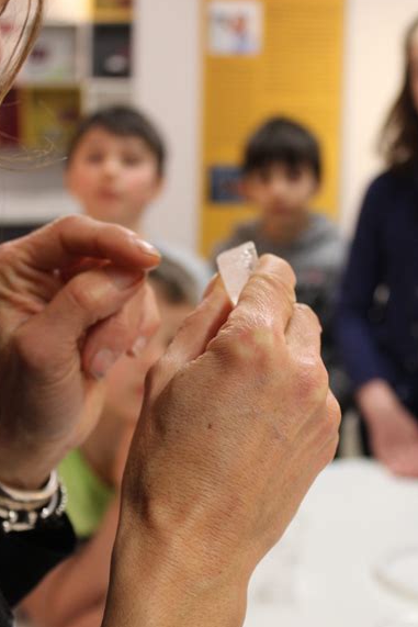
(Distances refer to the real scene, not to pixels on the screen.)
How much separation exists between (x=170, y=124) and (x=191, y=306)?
1.97 meters

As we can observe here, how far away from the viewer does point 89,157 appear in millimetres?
2071

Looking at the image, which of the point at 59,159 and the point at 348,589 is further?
the point at 348,589

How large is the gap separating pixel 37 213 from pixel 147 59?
4.69 feet

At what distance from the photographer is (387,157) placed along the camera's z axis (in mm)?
1995

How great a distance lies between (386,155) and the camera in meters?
2.00

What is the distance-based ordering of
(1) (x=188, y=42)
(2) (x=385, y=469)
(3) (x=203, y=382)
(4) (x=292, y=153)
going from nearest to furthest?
(3) (x=203, y=382) → (2) (x=385, y=469) → (4) (x=292, y=153) → (1) (x=188, y=42)

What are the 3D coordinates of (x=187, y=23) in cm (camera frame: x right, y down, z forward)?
(-8, -111, 327)

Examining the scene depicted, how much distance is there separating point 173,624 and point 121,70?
4.30 metres

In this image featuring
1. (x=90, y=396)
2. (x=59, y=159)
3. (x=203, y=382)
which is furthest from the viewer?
(x=90, y=396)

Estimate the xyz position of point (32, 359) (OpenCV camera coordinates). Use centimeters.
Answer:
(-15, 4, 74)

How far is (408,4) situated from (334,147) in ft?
1.96

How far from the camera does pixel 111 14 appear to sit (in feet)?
14.9

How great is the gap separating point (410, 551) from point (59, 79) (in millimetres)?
4063

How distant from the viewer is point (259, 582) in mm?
1059

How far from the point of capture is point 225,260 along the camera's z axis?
0.68 metres

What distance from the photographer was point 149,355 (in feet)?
4.25

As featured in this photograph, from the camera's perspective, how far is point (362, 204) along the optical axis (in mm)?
2001

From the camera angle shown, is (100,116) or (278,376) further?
(100,116)

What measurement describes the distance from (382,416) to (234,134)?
5.93 ft

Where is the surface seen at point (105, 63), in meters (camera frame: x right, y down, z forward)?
(-0.54, -1.32, 4.50)

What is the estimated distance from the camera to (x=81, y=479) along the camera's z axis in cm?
133

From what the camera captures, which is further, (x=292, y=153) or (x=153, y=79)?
(x=153, y=79)
